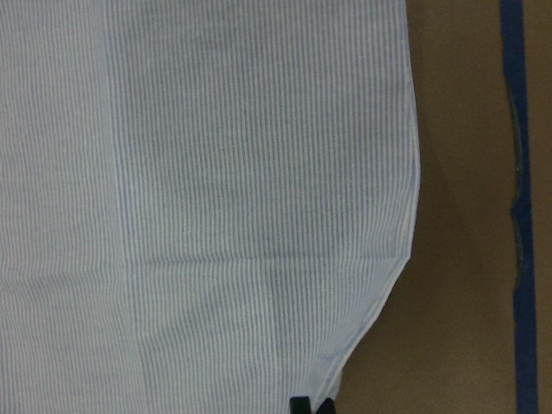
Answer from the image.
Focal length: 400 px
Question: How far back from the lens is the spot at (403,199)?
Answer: approximately 0.196 m

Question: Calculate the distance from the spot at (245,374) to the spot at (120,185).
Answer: approximately 0.125 m

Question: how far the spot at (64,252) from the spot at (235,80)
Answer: approximately 0.138 m

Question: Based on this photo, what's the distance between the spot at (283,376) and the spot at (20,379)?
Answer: approximately 0.162 m

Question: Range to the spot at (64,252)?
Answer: approximately 0.229 m

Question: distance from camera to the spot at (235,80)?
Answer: approximately 0.203 m

